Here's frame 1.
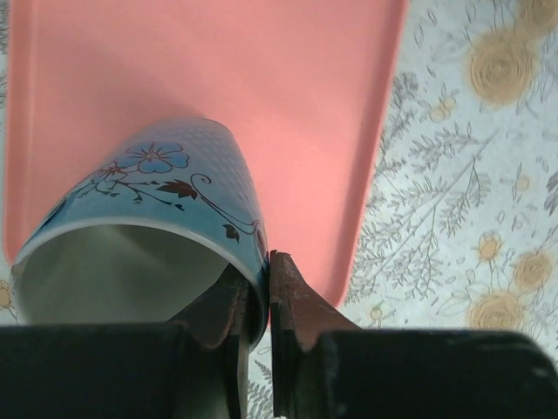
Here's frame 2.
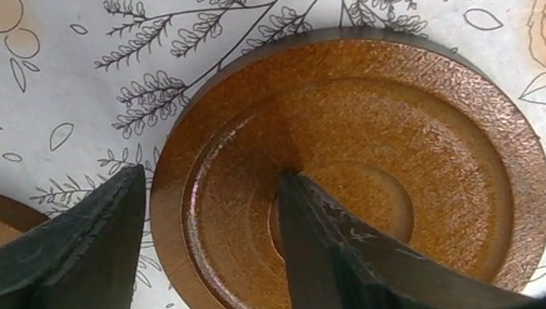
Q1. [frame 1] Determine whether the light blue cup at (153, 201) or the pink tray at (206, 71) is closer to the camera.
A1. the light blue cup

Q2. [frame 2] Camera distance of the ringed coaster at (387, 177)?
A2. 148 mm

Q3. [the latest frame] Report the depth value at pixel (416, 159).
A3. 145 mm

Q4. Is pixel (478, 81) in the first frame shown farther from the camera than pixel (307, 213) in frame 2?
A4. yes

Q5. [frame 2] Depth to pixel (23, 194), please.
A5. 164 mm

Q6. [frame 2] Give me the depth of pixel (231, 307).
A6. 167 mm

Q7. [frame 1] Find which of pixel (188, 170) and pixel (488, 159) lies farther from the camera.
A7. pixel (488, 159)

